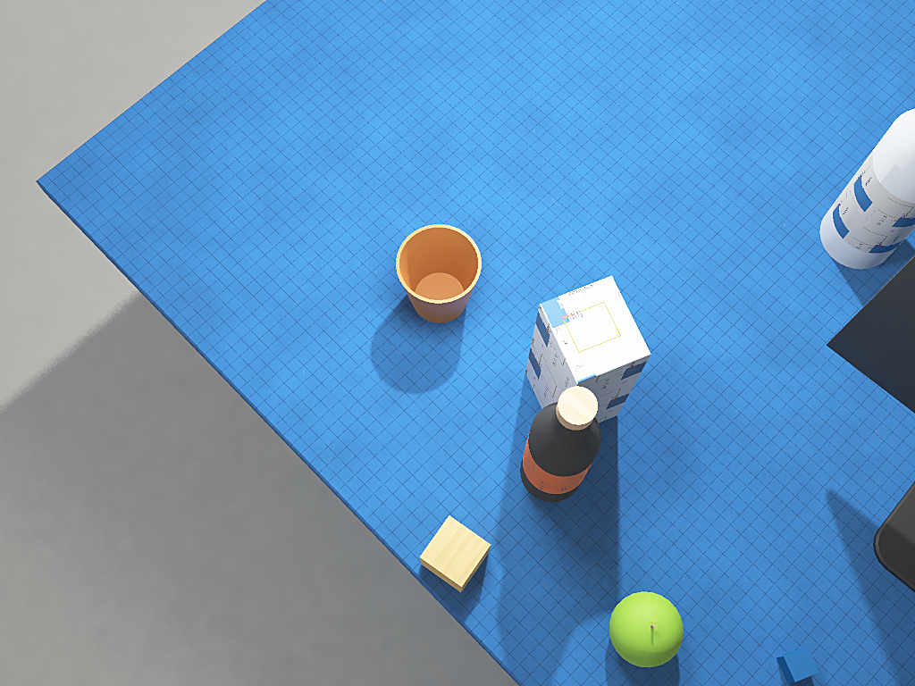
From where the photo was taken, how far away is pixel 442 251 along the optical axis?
107.2 cm

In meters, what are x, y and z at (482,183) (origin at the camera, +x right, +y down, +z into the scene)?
(0.027, -0.167, 1.146)

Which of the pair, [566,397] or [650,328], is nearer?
[566,397]

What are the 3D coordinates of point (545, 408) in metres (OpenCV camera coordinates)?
(0.074, 0.055, 0.915)

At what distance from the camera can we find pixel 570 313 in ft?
2.943

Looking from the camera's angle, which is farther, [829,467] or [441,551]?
[829,467]

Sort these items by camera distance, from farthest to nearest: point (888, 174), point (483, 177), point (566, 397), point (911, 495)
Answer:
point (483, 177)
point (911, 495)
point (888, 174)
point (566, 397)

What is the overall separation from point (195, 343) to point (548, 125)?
1.424ft

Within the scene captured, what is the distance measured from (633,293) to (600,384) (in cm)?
21.9

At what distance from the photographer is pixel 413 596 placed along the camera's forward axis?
5.519 ft

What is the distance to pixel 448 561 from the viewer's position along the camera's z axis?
973 millimetres

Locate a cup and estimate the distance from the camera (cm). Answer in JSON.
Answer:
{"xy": [439, 271], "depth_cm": 110.5}

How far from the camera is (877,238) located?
1047 millimetres

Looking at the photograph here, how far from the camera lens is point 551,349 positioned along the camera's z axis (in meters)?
0.922

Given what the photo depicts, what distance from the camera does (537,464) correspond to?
929 mm

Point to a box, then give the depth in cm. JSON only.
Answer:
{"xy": [586, 347], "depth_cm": 88.8}

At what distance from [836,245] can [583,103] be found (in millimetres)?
304

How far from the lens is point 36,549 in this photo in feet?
5.584

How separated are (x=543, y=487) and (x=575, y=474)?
0.204ft
